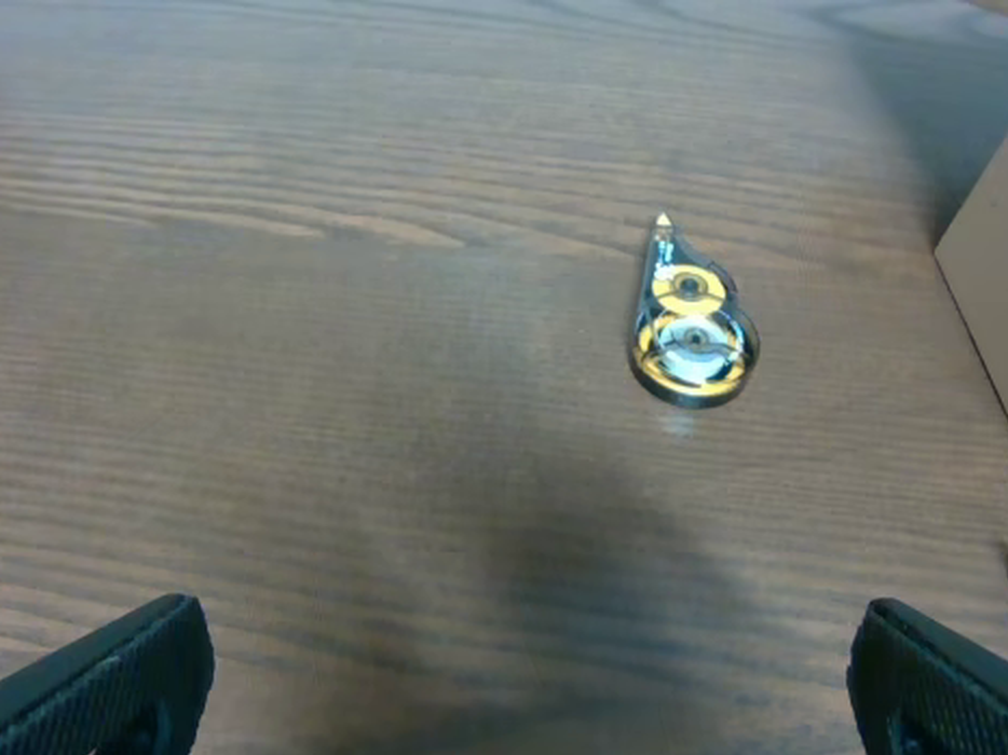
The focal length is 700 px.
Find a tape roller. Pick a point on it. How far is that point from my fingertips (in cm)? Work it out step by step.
Where the fingertips would meet: pixel (519, 637), depth ≈ 9.5 cm
Tape roller: pixel (696, 341), depth ≈ 25.8 cm
Forward = object depth − fingertip depth = 25.8 − 9.5 = 16.3 cm
Right of the fingertips ≈ 6.3 cm
Down from the fingertips ≈ -5.1 cm
Straight-line distance = √(forward² + right² + down²) = √(16.3² + 6.3² + (-5.1)²) = 18.2 cm
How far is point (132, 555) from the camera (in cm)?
21.5
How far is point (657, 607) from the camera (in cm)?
21.0
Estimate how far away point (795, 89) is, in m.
0.389
